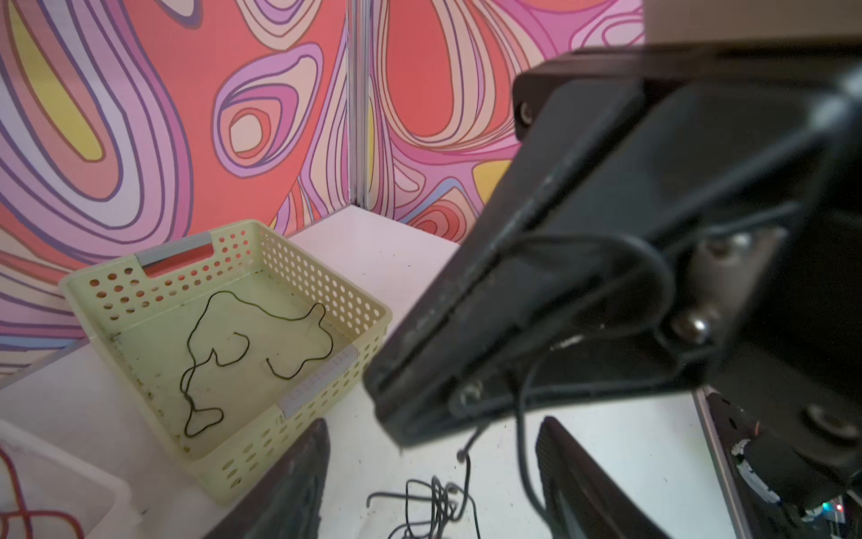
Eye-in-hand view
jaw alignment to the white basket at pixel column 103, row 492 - 21 cm left; 12 cm down
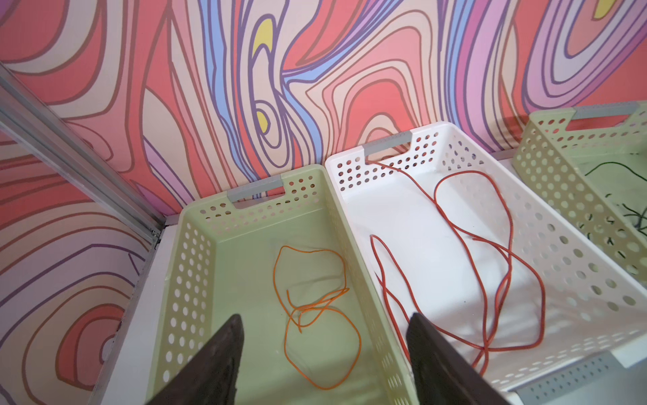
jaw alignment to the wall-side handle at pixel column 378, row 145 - 9 cm right; 0 cm up
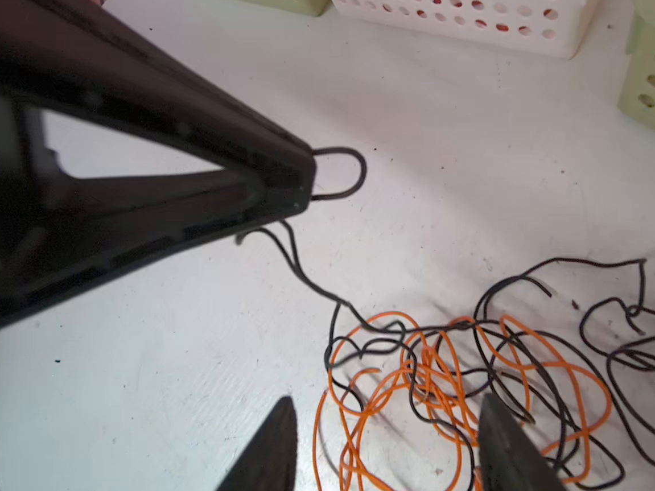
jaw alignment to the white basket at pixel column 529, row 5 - 9 cm right; 8 cm up
